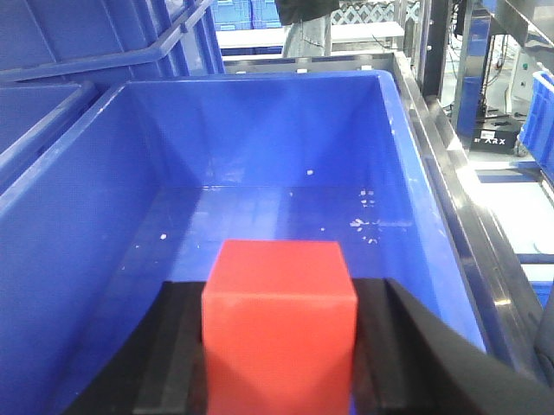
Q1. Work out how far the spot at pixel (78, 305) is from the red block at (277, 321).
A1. The distance is about 40.5 centimeters.

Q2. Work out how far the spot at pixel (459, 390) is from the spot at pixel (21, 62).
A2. The distance is about 66.4 centimeters.

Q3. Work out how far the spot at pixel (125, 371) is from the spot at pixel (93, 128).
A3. The distance is about 44.4 centimeters.

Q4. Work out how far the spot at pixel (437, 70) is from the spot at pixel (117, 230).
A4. The distance is about 67.0 centimeters.

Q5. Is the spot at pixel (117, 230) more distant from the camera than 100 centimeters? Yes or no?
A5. No.

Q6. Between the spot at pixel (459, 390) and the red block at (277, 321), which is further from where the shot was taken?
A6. The red block at (277, 321), by depth.

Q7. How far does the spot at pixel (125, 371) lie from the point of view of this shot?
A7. 7.8 centimeters or so.

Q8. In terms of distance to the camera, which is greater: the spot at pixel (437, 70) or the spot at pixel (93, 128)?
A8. Looks like the spot at pixel (437, 70).

